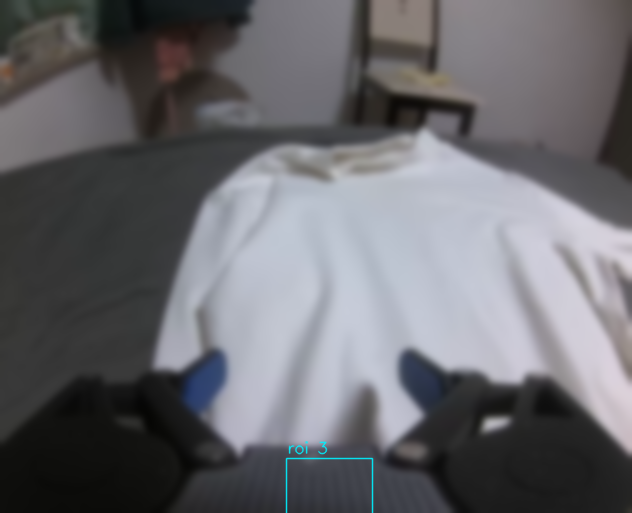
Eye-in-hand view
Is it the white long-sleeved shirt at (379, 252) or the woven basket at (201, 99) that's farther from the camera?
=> From the camera's viewpoint, the farther of the white long-sleeved shirt at (379, 252) and the woven basket at (201, 99) is the woven basket.
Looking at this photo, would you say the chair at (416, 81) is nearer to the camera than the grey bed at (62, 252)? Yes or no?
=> No
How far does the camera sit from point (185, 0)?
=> From the viewpoint of this photo, point (185, 0) is 80 centimeters away.
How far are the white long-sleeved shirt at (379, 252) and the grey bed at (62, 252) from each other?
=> Going straight from the white long-sleeved shirt at (379, 252) to the grey bed at (62, 252) covers 27 centimeters.
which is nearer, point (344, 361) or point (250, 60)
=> Between point (344, 361) and point (250, 60), the lens is nearest to point (344, 361).
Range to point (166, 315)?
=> Looking through the camera, point (166, 315) is about 19 centimeters away.
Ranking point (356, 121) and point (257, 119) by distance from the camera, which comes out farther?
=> Ranking point (356, 121) and point (257, 119) by depth, the farther comes out as point (356, 121).
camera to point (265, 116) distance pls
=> The distance between the lens and point (265, 116) is 152 centimeters.
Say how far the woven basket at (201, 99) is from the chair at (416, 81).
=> The direct distance between the woven basket at (201, 99) and the chair at (416, 81) works out to 91 centimeters.
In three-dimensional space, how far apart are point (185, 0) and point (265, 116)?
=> From point (185, 0) to point (265, 116) it is 75 centimeters.
